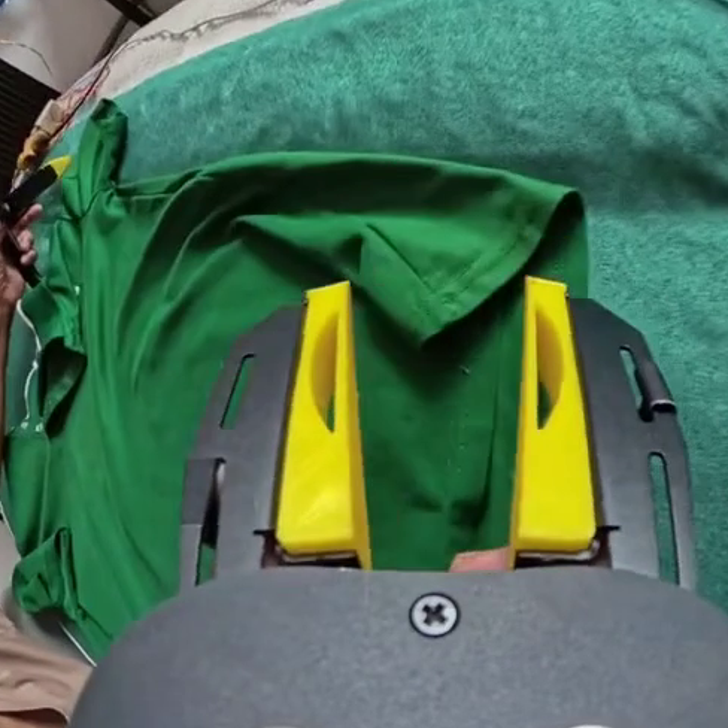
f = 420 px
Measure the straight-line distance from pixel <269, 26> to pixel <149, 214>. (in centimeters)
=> About 25.7 cm
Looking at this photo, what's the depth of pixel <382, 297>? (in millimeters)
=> About 226 mm
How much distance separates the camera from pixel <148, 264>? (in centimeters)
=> About 39.6 cm
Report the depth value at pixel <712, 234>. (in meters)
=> About 0.156 m
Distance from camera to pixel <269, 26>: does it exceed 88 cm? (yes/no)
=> No
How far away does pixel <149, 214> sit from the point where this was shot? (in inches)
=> About 16.0 in
